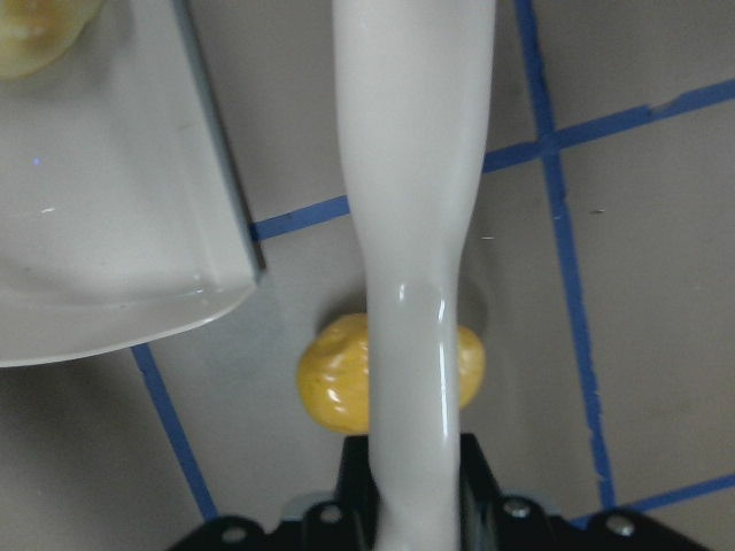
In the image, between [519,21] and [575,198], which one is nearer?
[519,21]

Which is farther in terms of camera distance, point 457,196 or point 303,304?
point 303,304

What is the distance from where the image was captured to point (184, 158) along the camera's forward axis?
26.2 centimetres

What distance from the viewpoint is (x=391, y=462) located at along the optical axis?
130mm

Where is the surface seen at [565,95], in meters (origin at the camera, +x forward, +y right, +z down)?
(0.268, 0.097, -0.089)

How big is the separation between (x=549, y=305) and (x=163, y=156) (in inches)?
8.59

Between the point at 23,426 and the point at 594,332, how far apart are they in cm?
33.0

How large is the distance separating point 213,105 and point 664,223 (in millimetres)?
244

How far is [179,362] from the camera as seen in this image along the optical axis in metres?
0.295

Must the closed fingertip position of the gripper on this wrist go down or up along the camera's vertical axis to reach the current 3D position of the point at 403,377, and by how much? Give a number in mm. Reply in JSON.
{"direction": "up", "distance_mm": 35}

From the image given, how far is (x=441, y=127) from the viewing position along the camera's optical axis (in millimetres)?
123

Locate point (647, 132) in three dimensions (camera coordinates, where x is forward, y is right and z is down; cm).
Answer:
(27.5, 14.1, -7.2)

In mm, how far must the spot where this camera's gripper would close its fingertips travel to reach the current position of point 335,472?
172

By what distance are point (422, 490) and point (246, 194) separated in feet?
0.615

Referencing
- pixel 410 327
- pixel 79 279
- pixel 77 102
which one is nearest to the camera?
pixel 410 327

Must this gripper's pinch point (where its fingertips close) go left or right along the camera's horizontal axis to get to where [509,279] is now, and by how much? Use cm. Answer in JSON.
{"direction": "right", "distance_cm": 6.3}

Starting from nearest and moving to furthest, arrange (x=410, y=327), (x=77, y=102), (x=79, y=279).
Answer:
(x=410, y=327) → (x=77, y=102) → (x=79, y=279)

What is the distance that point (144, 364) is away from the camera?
294 millimetres

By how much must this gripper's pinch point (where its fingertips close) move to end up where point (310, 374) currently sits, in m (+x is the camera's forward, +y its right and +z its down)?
(0.098, -0.042, -0.010)

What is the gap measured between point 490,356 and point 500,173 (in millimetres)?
103

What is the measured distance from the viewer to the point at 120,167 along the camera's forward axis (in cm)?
26.1

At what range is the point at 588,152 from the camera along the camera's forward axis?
276 millimetres

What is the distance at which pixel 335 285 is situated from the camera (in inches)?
11.32

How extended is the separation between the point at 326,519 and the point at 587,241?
0.749 ft

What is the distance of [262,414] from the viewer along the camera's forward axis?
305 mm

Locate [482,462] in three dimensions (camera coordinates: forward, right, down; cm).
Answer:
(14.0, 2.9, 5.0)

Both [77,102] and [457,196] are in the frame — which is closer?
[457,196]
